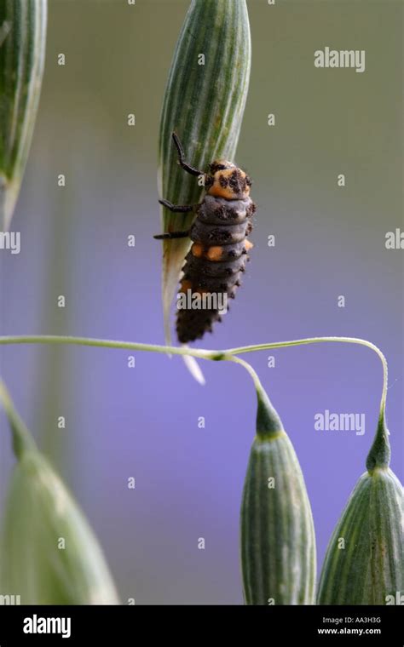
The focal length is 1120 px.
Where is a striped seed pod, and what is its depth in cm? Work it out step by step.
Location: (276, 520)
Endpoints: (264, 394), (281, 604)
Size in the image = √((281 − 264)² + (604 − 394)²) = 211 px
Physical size ≈ 1.2 cm
Depth = focal length × physical size ÷ size in the image = 1120 × 1.2 ÷ 211 = 6.4 cm
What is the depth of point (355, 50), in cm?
9.5
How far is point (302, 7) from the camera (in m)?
0.099
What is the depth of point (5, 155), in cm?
6.4
